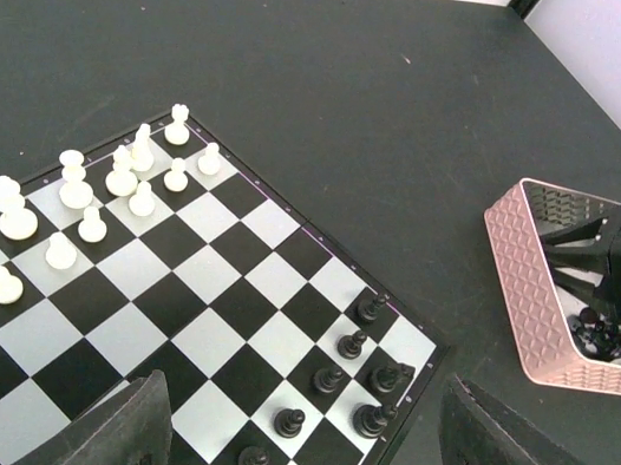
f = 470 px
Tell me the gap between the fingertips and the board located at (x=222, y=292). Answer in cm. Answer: ~20.2 cm
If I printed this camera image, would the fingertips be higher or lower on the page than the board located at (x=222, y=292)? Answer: Lower
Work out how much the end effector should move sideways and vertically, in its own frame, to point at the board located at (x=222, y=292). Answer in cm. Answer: Left: 5.4 cm and down: 8.1 cm
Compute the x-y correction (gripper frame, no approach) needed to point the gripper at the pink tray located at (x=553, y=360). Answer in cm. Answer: Right: 17.5 cm and down: 14.5 cm
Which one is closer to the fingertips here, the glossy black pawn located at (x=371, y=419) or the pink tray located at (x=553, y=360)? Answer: The glossy black pawn
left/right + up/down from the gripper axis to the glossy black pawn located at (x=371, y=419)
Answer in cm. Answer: Right: 3.6 cm and down: 13.3 cm
